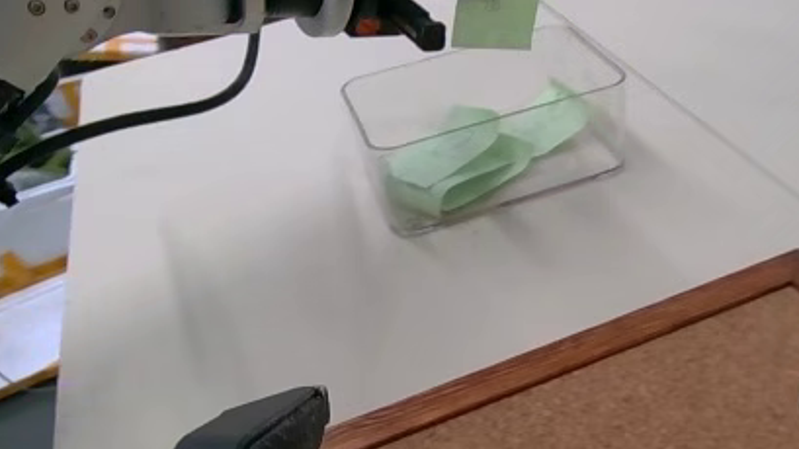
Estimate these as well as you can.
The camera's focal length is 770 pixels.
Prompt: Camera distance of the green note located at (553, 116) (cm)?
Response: 41.9

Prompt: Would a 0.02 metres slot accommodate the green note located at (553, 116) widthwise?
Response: No

